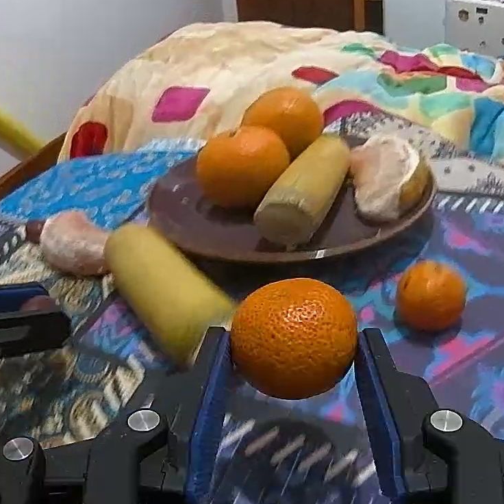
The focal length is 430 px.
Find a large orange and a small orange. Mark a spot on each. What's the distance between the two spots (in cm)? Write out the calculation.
Large orange: at (292, 333), depth ~ 10.8 cm
Small orange: at (239, 166), depth ~ 26.1 cm
Difference in the image plane ~ 7.7 cm
Depth difference = 26.1 - 10.8 = 15.3 cm
Total distance = sqrt(difference in the image plane**2 + depth difference**2) = sqrt(7.7**2 + 15.3**2) = 17.1 cm
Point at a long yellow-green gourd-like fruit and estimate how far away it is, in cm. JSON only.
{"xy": [163, 287], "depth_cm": 18.2}
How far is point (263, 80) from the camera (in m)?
0.642
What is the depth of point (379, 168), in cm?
27.3
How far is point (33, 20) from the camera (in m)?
1.187
